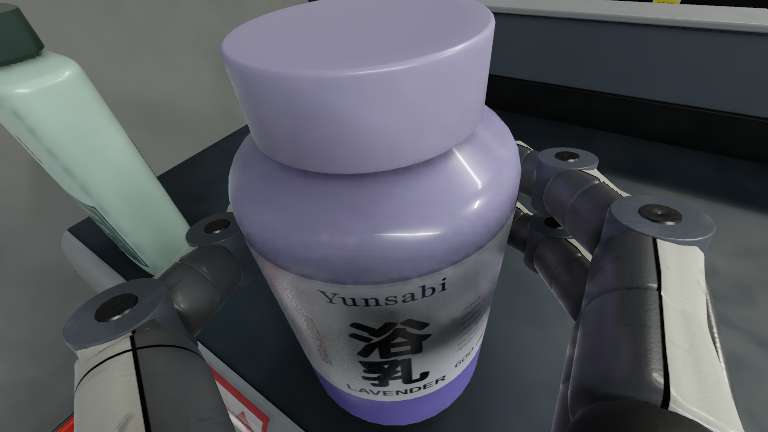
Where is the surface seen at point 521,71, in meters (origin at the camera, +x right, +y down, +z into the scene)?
(0.141, -0.149, 0.348)

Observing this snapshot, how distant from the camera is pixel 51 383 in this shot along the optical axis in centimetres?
119.8

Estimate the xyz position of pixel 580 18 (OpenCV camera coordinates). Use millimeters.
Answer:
(169, -170, 291)

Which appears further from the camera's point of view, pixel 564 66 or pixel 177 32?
pixel 177 32

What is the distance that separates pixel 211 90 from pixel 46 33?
1.565ft

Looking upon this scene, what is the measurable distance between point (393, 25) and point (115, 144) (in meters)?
0.19

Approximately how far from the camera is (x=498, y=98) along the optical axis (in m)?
0.39

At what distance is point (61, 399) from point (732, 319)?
184.5 centimetres

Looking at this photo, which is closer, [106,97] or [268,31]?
[268,31]

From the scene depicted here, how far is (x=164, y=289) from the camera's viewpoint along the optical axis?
80 mm

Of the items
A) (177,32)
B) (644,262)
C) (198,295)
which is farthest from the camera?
(177,32)

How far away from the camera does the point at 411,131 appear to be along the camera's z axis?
64mm

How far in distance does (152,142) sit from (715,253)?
1.46 metres

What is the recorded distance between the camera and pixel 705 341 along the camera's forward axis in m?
0.05

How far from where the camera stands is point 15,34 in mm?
150

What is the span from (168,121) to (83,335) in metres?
1.41

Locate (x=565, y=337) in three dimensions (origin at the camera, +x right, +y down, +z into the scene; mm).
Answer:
(103, 69, 192)

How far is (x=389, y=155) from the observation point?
0.217ft

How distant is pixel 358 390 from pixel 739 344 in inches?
8.26

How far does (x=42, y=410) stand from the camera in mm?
1203

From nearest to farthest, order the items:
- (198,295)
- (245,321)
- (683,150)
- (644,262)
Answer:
1. (644,262)
2. (198,295)
3. (245,321)
4. (683,150)

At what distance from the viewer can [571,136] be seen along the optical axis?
335 mm

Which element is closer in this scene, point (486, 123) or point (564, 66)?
point (486, 123)
